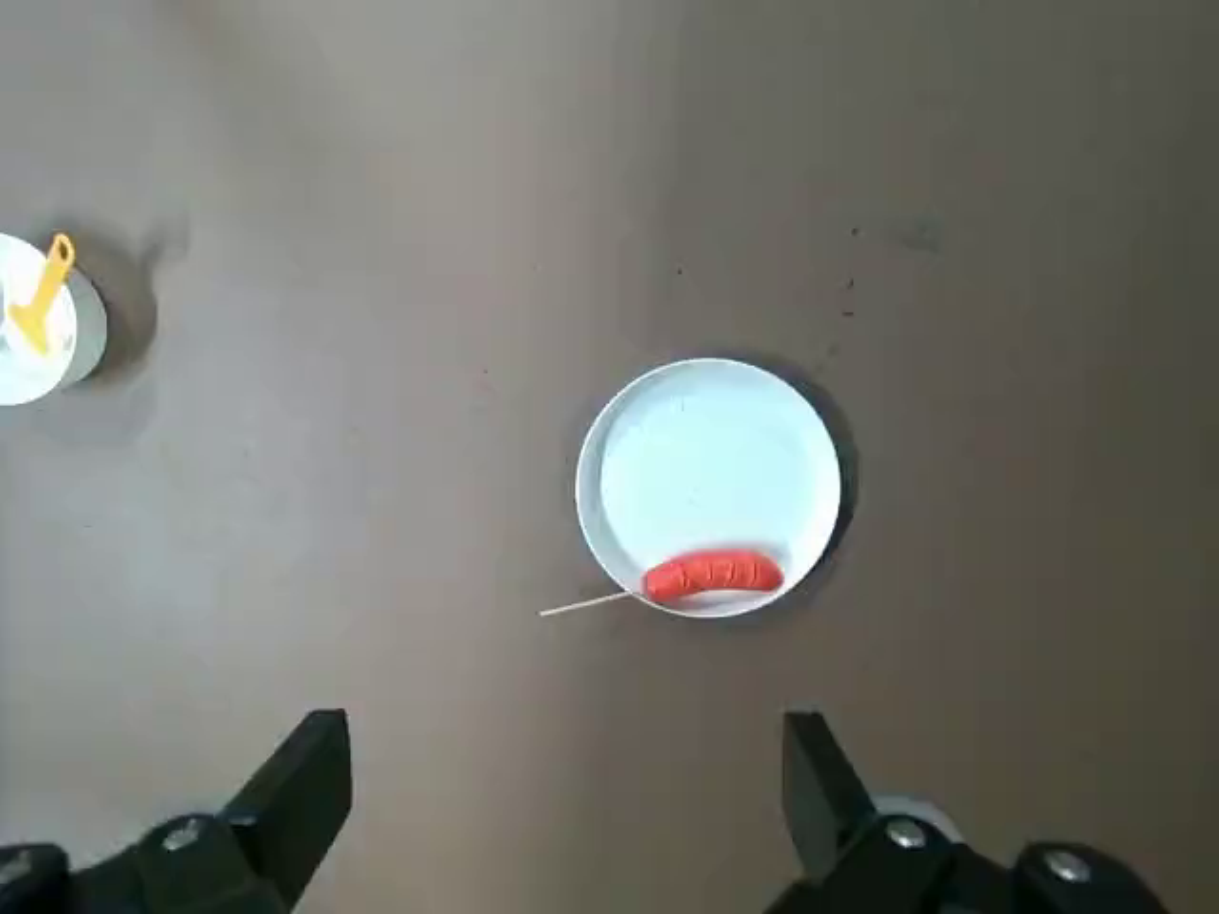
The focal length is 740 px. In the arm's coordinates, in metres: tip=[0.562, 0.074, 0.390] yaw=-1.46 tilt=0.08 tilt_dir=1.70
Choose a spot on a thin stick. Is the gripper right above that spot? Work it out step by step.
Thin stick: at (619, 595)
Spot straight below the gripper: (645, 474)
Gap right in the image: about -0.019 m
Gap up in the image: about -0.090 m
Image right, in the arm's axes = (cos(yaw), sin(yaw)) = (cos(-1.46), sin(-1.46)) = (0.111, -0.994)
Image up, in the arm's axes = (-sin(yaw), cos(yaw)) = (0.994, 0.111)
Move = gap right * image right + gap up * image up = -0.019 * (0.111, -0.994) + (-0.090) * (0.994, 0.111) = (-0.092, 0.009) m
Target = tip + move = (0.562, 0.074) + (-0.092, 0.009) = (0.470, 0.083) m
Distance to move = sqrt((-0.092)^2 + 0.009^2) = 0.092 m
Lined up (within 0.02 m)? 0.092 >= 0.02, so no
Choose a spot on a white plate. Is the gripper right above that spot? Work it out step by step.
White plate: at (709, 456)
Spot straight below the gripper: (645, 474)
Gap right in the image: about 0.046 m
Gap up in the image: about 0.013 m
Image right, in the arm's axes = (cos(yaw), sin(yaw)) = (cos(-1.46), sin(-1.46)) = (0.111, -0.994)
Image up, in the arm's axes = (-sin(yaw), cos(yaw)) = (0.994, 0.111)
Move = gap right * image right + gap up * image up = 0.046 * (0.111, -0.994) + 0.013 * (0.994, 0.111) = (0.018, -0.044) m
Target = tip + move = (0.562, 0.074) + (0.018, -0.044) = (0.580, 0.030) m
Distance to move = sqrt(0.018^2 + (-0.044)^2) = 0.048 m
Lined up (within 0.02 m)? 0.048 >= 0.02, so no
